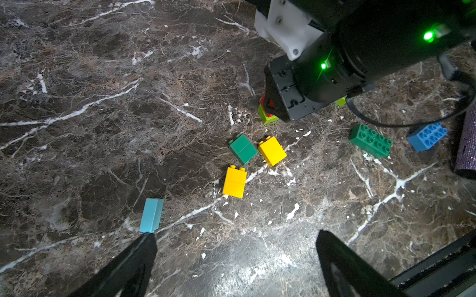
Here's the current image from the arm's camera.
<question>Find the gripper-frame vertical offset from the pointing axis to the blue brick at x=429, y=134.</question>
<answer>Down 4.2 cm</answer>
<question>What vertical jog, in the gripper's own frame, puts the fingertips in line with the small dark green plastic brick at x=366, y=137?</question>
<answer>Down 4.0 cm</answer>
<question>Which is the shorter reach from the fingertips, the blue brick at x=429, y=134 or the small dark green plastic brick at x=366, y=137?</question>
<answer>The small dark green plastic brick</answer>
